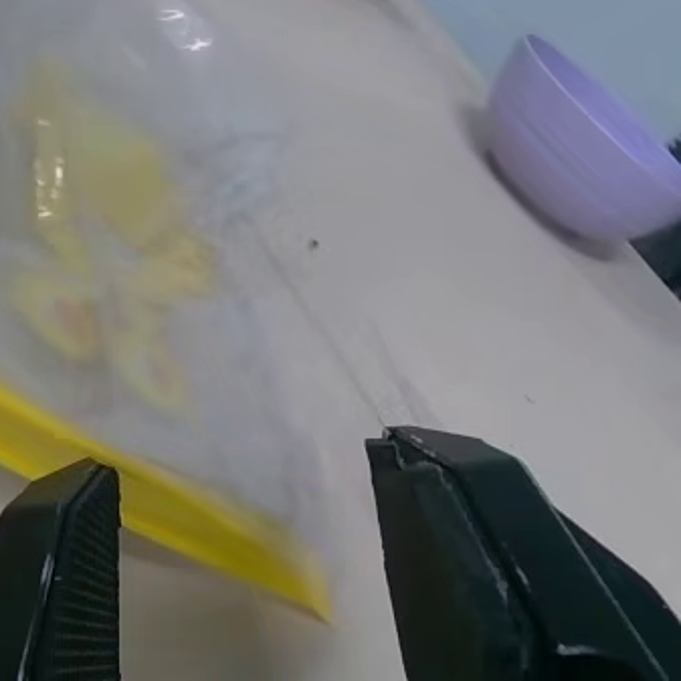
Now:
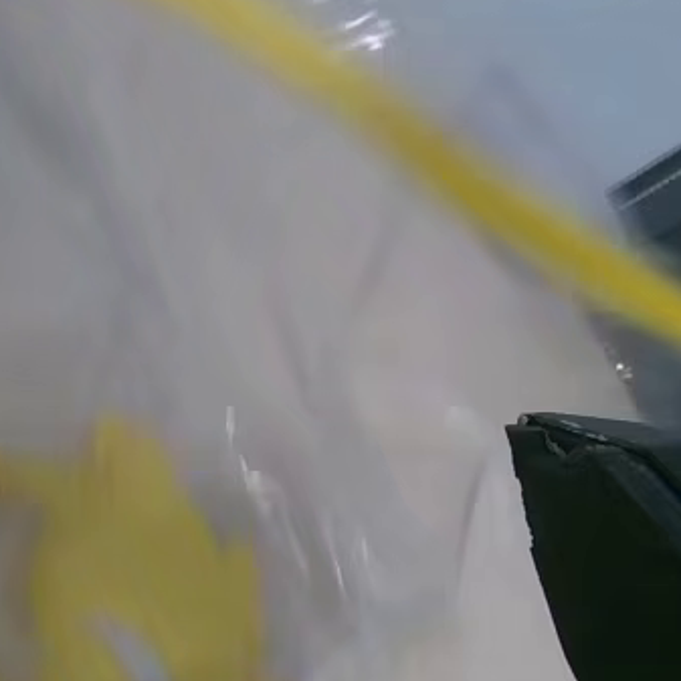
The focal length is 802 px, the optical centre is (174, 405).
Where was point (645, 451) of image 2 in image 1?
on the gripper
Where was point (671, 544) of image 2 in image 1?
on the gripper
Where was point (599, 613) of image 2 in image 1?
on the gripper
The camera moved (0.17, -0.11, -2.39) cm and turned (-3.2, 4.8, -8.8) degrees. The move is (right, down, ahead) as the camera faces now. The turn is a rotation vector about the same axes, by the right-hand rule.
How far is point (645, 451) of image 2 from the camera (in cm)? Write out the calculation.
In image 1: it moves with the camera, so can't triangulate
Depth ≈ 7.7 cm
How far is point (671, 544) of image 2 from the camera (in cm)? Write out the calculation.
In image 1: it moves with the camera, so can't triangulate
Depth ≈ 6.8 cm
